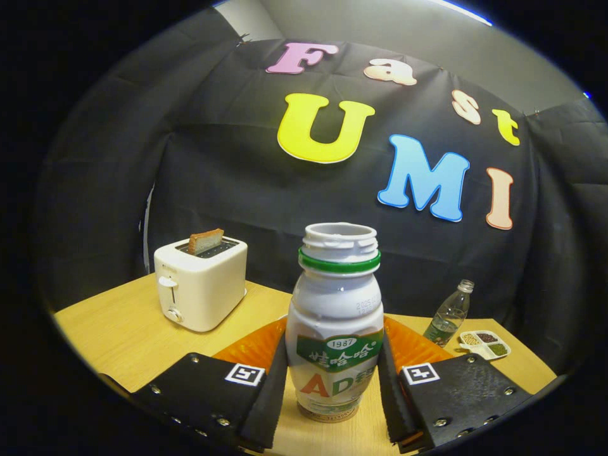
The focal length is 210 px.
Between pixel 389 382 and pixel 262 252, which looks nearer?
pixel 389 382

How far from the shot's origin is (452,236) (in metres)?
0.60

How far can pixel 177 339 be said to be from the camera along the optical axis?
279 mm

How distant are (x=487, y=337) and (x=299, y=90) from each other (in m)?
1.14

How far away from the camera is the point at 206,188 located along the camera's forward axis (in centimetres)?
65.9

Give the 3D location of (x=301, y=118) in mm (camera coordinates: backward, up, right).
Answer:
(-616, 428, -23)

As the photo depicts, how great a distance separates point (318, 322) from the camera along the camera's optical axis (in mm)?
88

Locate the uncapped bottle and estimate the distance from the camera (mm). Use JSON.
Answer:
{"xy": [334, 329], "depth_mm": 84}

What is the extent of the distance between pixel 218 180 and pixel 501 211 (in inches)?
43.44

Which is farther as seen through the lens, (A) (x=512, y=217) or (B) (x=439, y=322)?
(A) (x=512, y=217)

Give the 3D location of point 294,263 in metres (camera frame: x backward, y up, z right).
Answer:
(-0.651, -0.127, -0.033)

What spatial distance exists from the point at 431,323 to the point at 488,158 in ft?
2.67

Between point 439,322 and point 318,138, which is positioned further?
point 318,138

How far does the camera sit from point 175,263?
287mm

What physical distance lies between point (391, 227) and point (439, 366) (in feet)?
2.01

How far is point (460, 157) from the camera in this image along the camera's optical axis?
57.6 centimetres

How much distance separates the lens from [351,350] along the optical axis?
8.4 cm

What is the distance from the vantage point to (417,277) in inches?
24.47

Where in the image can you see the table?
[116, 329]
